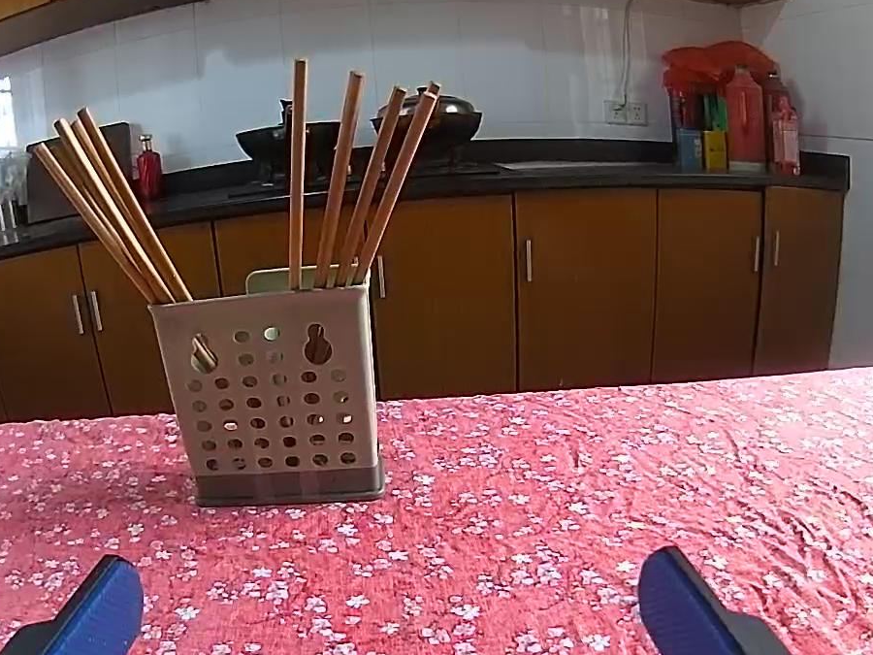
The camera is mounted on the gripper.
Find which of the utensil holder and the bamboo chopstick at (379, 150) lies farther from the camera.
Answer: the utensil holder
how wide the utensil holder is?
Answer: about 0.128 m
